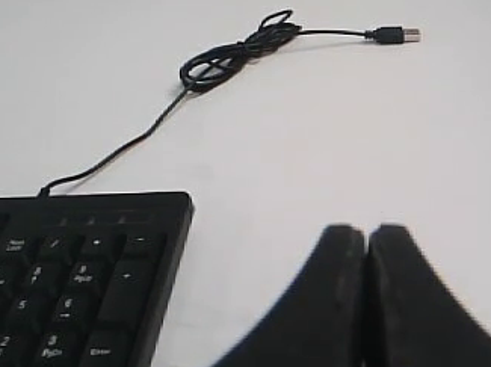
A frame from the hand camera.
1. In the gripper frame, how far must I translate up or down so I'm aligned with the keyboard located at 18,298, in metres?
0.107 metres down
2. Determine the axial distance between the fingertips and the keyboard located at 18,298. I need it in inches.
6.4 inches
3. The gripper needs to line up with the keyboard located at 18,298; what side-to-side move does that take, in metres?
0.138 metres to the left
